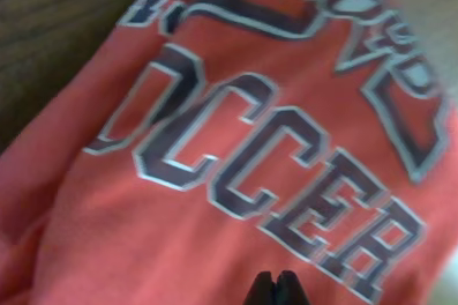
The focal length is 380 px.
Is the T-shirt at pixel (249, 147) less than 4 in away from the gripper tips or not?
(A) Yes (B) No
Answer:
(A) Yes
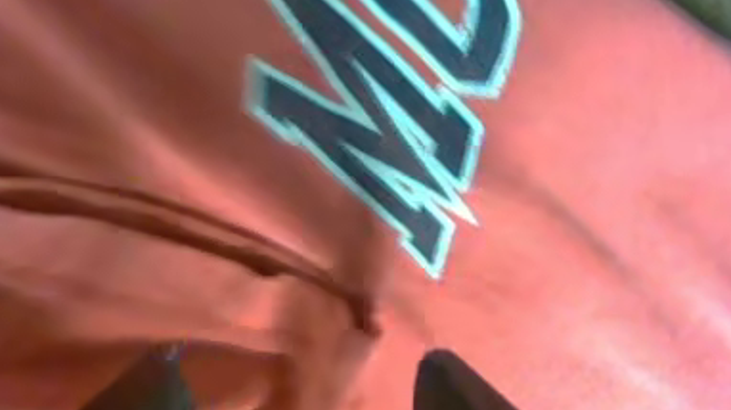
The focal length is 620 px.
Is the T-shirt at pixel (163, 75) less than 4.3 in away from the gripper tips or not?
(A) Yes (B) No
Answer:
(A) Yes
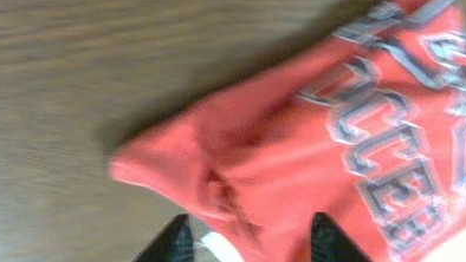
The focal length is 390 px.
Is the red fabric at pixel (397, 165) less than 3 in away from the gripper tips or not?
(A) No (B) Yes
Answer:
(A) No
